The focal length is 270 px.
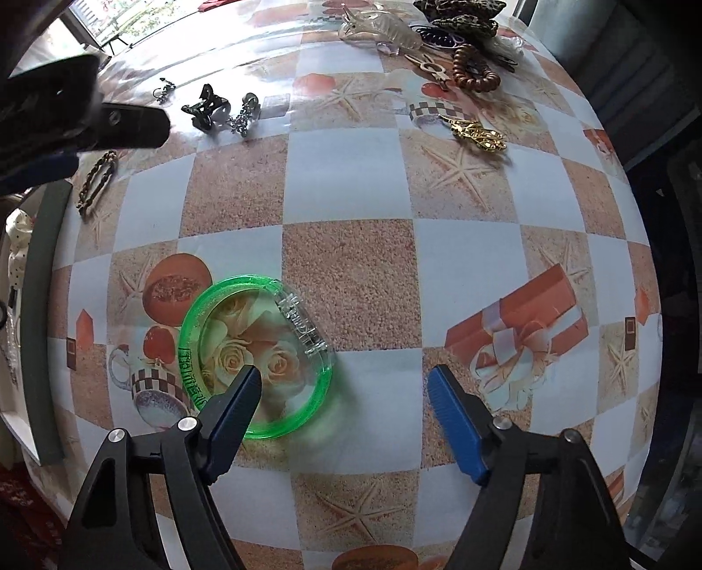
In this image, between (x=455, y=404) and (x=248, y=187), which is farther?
(x=248, y=187)

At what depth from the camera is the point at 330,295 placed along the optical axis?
12.7 cm

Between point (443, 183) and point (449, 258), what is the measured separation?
4.3cm

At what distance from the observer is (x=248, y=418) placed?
92mm

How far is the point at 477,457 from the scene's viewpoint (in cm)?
6.1

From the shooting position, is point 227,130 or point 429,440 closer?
point 429,440

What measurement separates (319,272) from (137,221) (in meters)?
0.135

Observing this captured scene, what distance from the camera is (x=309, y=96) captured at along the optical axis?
0.144 metres

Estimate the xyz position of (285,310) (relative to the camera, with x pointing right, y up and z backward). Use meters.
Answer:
(-0.025, -0.005, -0.112)

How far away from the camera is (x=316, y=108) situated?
0.143 m

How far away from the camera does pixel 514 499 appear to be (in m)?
0.040

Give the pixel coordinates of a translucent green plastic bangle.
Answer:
(253, 354)

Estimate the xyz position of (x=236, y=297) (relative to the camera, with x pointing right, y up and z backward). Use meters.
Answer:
(-0.054, 0.001, -0.128)

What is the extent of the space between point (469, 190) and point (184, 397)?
7.69 inches

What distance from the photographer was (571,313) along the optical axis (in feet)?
0.395

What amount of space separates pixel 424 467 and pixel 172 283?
168mm

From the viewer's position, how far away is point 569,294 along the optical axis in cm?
12.2

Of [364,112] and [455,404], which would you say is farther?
[364,112]
